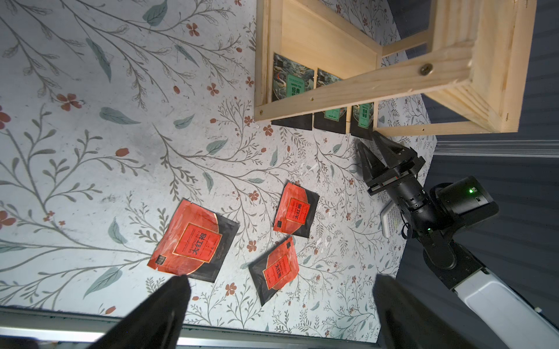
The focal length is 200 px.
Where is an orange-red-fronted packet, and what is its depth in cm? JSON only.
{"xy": [195, 244], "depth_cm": 24.6}
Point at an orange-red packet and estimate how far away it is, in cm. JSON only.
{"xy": [300, 200], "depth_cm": 34.8}
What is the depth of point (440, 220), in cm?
36.0
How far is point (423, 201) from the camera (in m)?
0.367
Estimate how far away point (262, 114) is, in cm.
26.5
